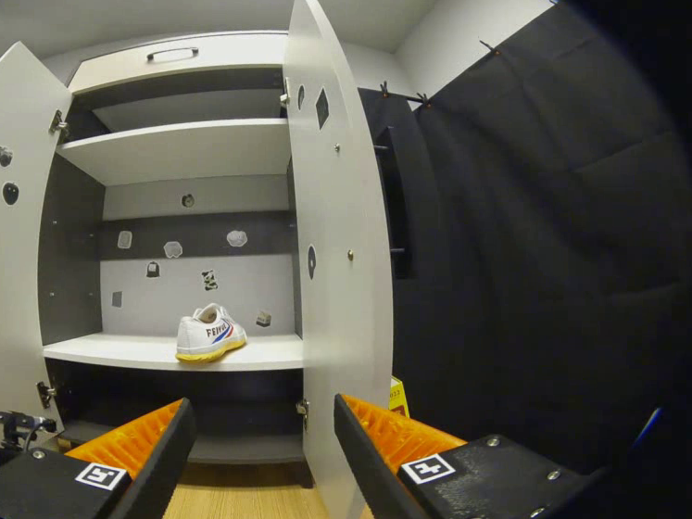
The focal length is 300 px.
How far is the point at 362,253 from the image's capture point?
21.1 centimetres

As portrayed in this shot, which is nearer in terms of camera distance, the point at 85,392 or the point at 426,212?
the point at 85,392

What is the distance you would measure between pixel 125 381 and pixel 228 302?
1.206 feet

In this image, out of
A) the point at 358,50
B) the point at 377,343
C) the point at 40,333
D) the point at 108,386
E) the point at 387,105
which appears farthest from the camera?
the point at 358,50

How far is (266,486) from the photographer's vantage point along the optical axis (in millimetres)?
412

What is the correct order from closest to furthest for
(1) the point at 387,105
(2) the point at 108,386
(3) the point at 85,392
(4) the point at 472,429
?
1. (3) the point at 85,392
2. (2) the point at 108,386
3. (4) the point at 472,429
4. (1) the point at 387,105

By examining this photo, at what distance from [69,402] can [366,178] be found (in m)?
0.68

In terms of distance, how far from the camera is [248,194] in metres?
0.71

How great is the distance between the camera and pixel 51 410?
0.25 metres

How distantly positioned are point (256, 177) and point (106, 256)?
467 mm

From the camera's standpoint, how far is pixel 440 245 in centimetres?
99.4

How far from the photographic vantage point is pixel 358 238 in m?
0.22

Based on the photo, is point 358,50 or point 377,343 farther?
point 358,50

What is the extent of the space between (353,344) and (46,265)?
56.4cm

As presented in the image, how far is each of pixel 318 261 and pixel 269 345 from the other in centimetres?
30.8

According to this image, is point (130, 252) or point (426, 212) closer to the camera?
point (130, 252)

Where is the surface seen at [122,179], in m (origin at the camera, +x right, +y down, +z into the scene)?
(-0.547, -0.242, 0.565)

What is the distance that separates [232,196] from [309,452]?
2.189 feet

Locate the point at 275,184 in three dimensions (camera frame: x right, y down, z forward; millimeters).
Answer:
(-176, -222, 734)

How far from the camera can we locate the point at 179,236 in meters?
0.64

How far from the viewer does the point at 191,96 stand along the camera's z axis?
51.6cm

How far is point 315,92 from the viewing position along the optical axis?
0.29 metres

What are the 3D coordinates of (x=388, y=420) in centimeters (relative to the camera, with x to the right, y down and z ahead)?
(2.5, 8.1, 11.6)
